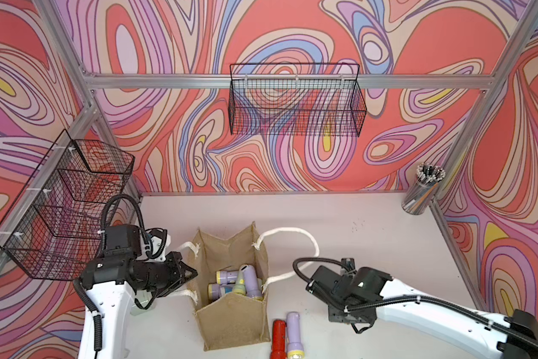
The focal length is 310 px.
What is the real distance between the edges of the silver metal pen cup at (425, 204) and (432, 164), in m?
0.138
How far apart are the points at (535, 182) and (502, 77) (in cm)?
32.7
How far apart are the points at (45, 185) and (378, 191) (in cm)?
109.5
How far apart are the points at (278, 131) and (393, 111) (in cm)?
38.1
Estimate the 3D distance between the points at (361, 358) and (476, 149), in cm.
76.6
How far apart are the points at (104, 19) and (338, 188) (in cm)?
91.4
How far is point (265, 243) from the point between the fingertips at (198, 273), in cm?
18.0
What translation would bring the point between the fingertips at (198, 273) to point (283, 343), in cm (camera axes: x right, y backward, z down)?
21.1, -8.8, 20.2
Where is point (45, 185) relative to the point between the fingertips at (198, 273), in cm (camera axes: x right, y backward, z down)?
-34.4, 3.7, -20.9
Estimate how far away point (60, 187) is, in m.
0.782
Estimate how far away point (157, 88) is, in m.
0.942
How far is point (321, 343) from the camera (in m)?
0.873
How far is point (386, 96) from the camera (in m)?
0.974
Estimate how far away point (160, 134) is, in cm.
106.5
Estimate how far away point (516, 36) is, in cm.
81.5
